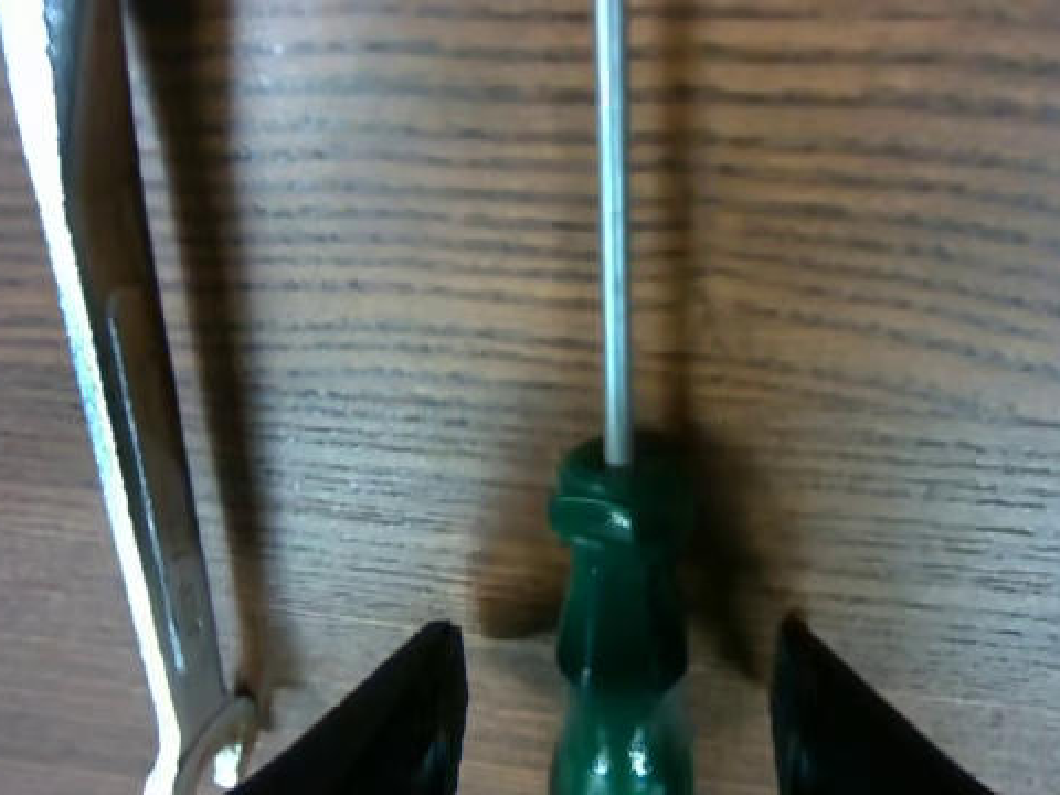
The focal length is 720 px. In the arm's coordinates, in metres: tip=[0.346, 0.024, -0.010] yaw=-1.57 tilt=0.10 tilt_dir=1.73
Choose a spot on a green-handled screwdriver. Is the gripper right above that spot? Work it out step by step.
Green-handled screwdriver: at (621, 586)
Going straight down, the gripper lands at: (614, 658)
Error right in the picture ≈ 0.002 m
Error up in the picture ≈ 0.020 m
Picture right, in the arm's axes = (cos(yaw), sin(yaw)) = (cos(-1.57), sin(-1.57)) = (0.001, -1.000)
Picture up, in the arm's axes = (-sin(yaw), cos(yaw)) = (1.000, 0.001)
Move = error right × picture right + error up × picture up = 0.002 × (0.001, -1.000) + 0.020 × (1.000, 0.001) = (0.020, -0.002) m
New position = tip + move = (0.346, 0.024) + (0.020, -0.002) = (0.366, 0.022) m
Distance to move = √(0.020² + (-0.002)²) = 0.02010 m
Lined up (within 0.02 m)? 0.02010 ≥ 0.02, so no
